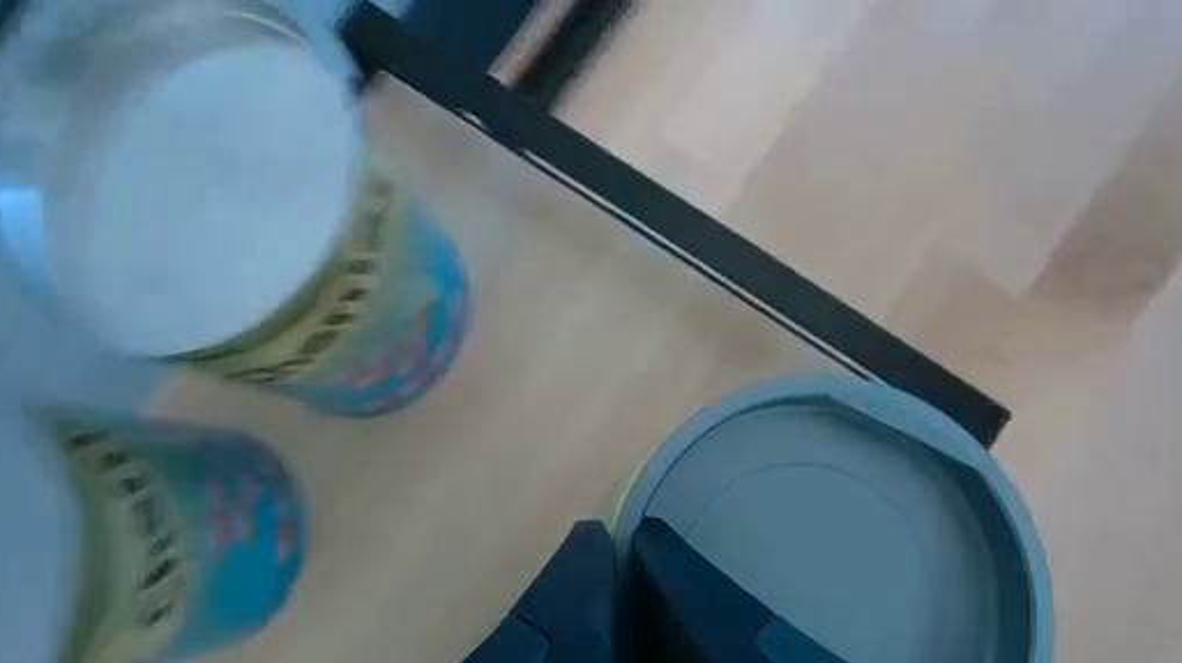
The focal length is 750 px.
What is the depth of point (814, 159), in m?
0.368
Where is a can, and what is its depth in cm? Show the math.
Pixel: (821, 482)
Edges: (677, 428), (1051, 619)
Apparent span = sqrt((1051 - 677)^2 + (619 - 428)^2) = 420 px
Physical span ≈ 6.2 cm
Depth = focal length * physical span / apparent span = 750 * 6.2 / 420 = 11.1 cm
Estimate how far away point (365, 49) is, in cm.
20.6
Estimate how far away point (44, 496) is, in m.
0.131
